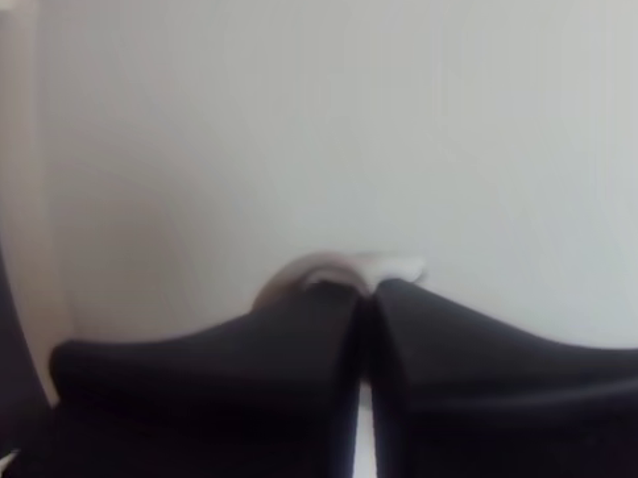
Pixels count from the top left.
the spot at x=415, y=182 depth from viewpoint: 57.9 cm.
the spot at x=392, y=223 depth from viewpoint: 60.8 cm.
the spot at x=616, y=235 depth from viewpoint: 46.4 cm.
